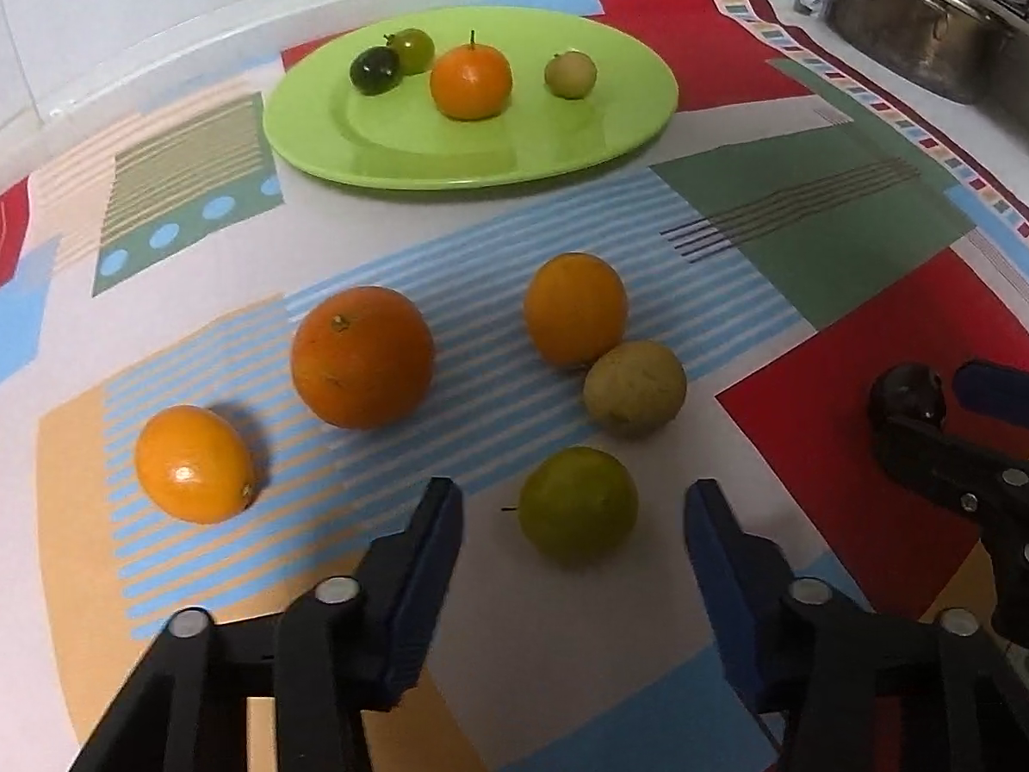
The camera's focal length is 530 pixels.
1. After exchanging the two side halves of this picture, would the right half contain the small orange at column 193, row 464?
Yes
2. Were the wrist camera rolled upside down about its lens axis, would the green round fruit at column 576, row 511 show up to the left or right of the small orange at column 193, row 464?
Left
